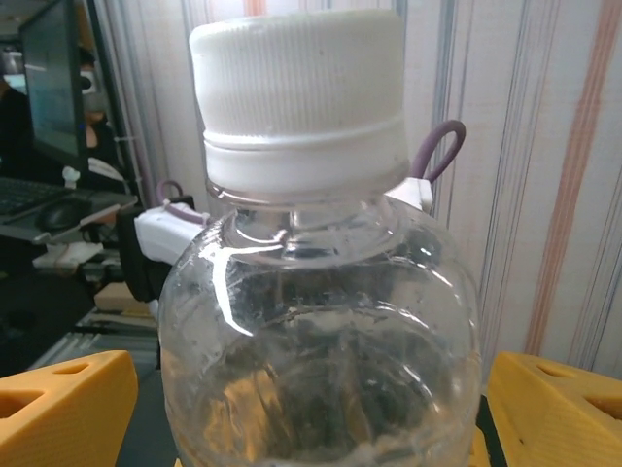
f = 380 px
How far does the spot at pixel (x=543, y=100) lie from the point of view of this shot? Answer in a sentence.
In camera coordinates, the spot at pixel (x=543, y=100) has a depth of 60.3 cm.
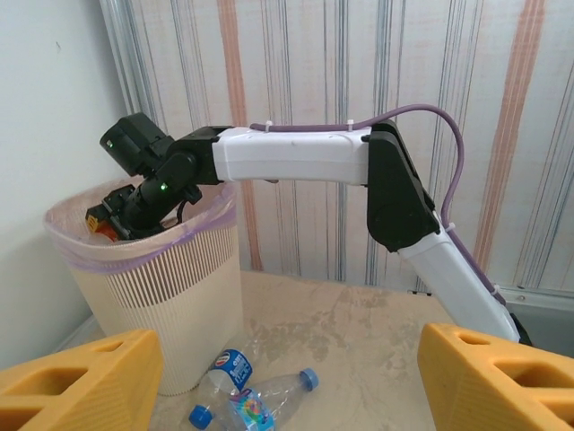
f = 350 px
How far does the spot at pixel (x=531, y=31) lie from the point of view of this shot? Answer in a sentence.
In camera coordinates, the spot at pixel (x=531, y=31) has a depth of 55.2 cm.
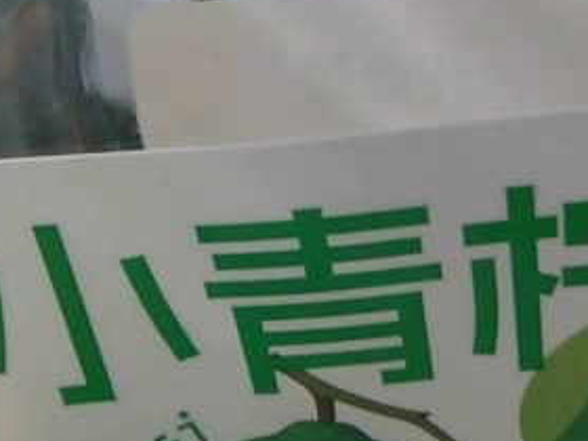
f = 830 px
How far does the spot at pixel (x=72, y=85) lie from the point of view of this shot? Answer in a sentence.
In camera coordinates, the spot at pixel (x=72, y=85) has a depth of 6.2 cm.
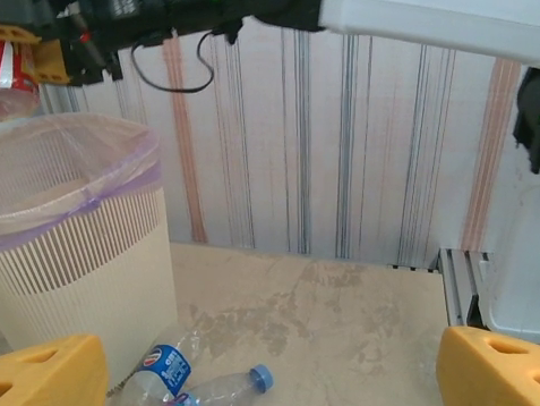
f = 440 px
How far does the spot at pixel (x=250, y=231) lie from the point of view of this shot? Answer in a sentence.
In camera coordinates, the spot at pixel (x=250, y=231) has a depth of 89.6 cm.
